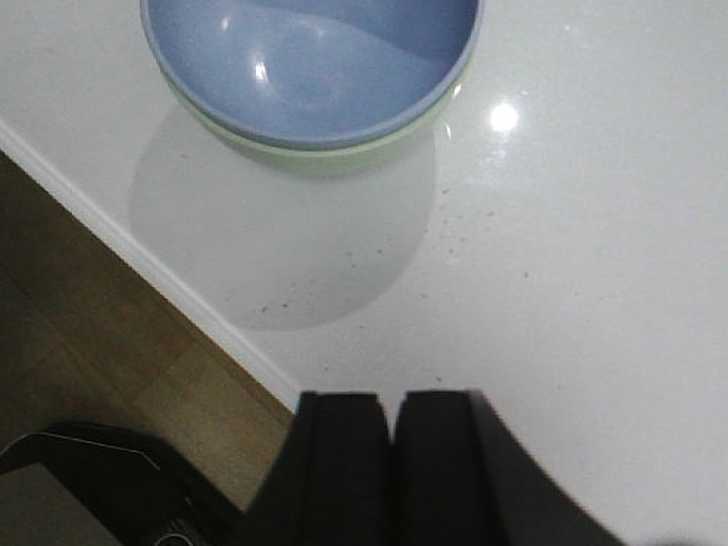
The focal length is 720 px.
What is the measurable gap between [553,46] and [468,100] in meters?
0.055

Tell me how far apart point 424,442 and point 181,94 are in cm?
21.2

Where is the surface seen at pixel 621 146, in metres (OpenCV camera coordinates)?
(0.123, -0.060, 0.343)

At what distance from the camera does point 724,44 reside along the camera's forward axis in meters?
0.362

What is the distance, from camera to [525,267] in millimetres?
322

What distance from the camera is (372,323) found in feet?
1.030

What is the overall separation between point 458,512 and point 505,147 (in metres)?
0.274

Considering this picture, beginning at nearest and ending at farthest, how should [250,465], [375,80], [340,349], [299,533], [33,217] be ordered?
[299,533] → [340,349] → [375,80] → [250,465] → [33,217]

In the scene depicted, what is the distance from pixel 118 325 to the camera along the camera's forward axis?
1.073m

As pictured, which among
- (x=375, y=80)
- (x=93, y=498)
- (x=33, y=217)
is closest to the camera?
(x=375, y=80)

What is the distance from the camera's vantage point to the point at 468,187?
336 mm

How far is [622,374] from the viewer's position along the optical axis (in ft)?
1.003

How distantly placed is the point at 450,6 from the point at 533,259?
0.116 m

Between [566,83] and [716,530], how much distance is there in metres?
0.210

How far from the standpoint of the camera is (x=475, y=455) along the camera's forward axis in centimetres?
9.9

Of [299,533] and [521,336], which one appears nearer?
[299,533]

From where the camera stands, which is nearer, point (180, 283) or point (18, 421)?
point (180, 283)

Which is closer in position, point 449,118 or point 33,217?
point 449,118

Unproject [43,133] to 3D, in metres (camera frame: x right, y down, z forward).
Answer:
(-0.151, -0.066, 0.346)

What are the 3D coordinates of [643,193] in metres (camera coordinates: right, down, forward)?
(0.130, -0.037, 0.334)

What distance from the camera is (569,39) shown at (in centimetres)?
36.4

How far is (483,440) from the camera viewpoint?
0.327 ft

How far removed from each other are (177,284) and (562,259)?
6.74 inches
